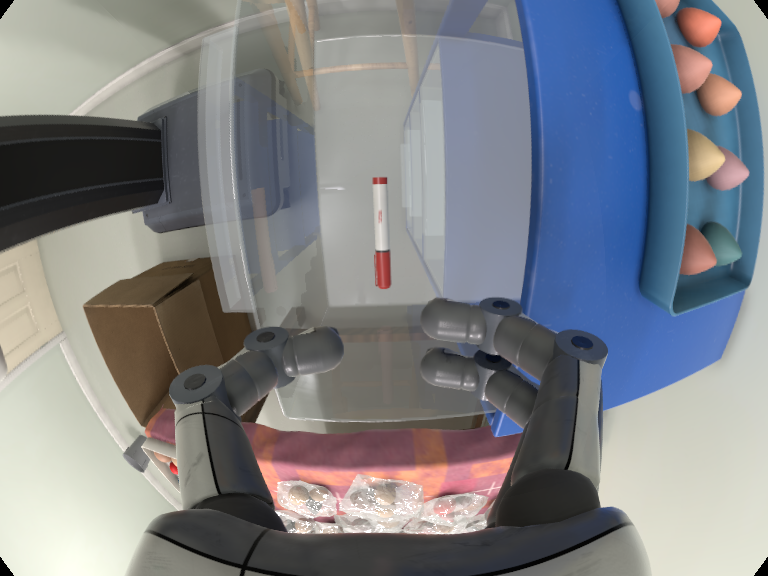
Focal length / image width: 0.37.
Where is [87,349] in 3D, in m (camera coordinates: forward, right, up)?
(1.254, -2.253, -0.467)

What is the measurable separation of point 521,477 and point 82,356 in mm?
2802

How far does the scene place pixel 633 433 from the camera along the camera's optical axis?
34.3 cm

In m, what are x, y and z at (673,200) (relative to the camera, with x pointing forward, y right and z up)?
(0.092, 0.161, 0.049)

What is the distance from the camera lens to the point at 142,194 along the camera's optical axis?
0.569 metres

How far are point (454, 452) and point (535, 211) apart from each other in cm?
45.0

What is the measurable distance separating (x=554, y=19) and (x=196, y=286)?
37.66 inches

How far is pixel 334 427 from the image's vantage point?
1.370m

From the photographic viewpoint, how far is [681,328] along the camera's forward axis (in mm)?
152

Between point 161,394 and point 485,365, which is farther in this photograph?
point 161,394

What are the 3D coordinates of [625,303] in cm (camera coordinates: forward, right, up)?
(14.1, 16.3, -1.0)

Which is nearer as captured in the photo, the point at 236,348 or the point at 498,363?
the point at 498,363

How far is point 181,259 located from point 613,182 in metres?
1.378

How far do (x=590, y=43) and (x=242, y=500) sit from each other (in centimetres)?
23.4

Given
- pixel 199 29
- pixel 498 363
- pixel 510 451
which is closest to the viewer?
pixel 498 363

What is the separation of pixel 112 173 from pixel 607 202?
0.906 m

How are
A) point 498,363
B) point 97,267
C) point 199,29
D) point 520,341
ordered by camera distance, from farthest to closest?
1. point 97,267
2. point 199,29
3. point 498,363
4. point 520,341

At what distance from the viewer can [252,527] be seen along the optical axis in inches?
1.17

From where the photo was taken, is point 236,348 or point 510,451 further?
point 236,348

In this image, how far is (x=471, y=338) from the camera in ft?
0.315

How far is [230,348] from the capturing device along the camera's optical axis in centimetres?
95.4

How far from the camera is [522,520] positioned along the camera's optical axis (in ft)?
0.095

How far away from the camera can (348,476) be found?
0.416 m
